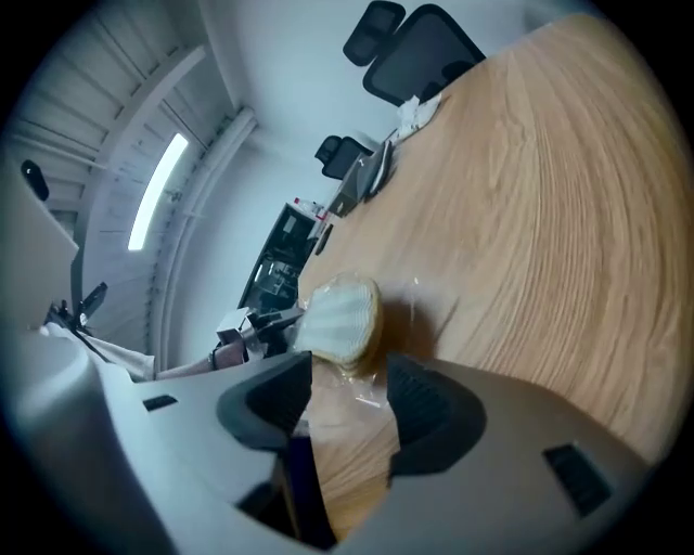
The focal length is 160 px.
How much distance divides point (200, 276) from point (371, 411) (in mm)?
3421

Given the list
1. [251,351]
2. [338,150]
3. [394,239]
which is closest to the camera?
[394,239]

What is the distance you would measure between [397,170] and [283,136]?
2.576m

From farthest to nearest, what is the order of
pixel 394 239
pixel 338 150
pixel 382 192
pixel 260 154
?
pixel 260 154 > pixel 338 150 > pixel 382 192 > pixel 394 239

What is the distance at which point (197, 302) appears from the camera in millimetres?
2393

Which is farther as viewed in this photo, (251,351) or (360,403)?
(251,351)

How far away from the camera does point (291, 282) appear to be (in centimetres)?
298.3

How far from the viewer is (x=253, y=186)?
236.6 cm

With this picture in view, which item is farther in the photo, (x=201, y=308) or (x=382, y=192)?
(x=201, y=308)

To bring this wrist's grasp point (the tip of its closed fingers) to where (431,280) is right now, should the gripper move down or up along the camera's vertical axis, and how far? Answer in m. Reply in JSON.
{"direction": "up", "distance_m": 0.049}

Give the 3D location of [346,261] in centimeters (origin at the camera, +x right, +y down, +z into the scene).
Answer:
(0.2, -2.8, 33.8)

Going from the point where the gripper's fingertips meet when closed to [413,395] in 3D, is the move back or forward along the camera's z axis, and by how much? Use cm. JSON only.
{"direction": "back", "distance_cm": 4.2}

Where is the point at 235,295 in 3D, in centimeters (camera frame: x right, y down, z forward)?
(-194.9, 35.7, 260.4)

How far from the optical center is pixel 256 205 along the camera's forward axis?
2.448 meters

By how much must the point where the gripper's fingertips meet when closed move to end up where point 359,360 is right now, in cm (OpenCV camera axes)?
(1.7, 1.0, 0.6)

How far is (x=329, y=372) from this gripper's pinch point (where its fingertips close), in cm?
11.9

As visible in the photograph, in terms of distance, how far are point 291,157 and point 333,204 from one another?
2.604 meters

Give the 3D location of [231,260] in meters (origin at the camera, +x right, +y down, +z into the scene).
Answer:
(-1.951, -0.252, 2.488)

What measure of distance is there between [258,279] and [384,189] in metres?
2.949

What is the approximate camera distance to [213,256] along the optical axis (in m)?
2.373

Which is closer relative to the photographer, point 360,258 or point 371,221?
point 360,258

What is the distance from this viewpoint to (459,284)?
10.0 cm

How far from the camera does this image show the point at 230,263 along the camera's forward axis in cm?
249.0

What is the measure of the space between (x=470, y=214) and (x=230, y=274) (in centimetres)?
319.2

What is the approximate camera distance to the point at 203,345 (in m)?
2.515

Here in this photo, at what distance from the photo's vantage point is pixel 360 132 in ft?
4.684

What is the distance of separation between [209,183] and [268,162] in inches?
42.72
